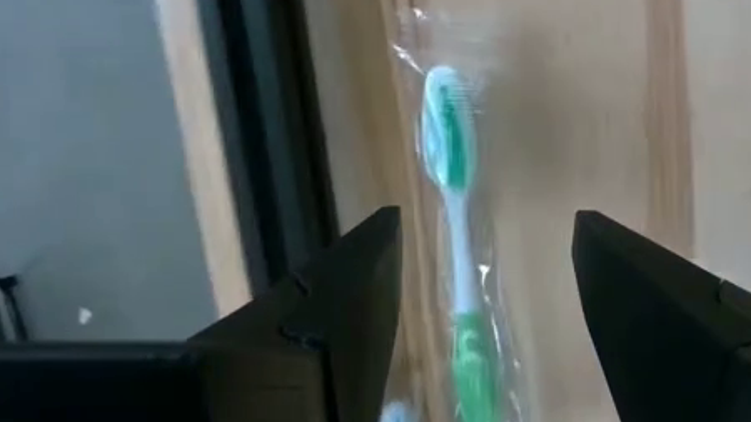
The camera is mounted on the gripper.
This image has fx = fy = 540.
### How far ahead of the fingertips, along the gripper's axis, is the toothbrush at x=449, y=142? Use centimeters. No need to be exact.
3 cm.

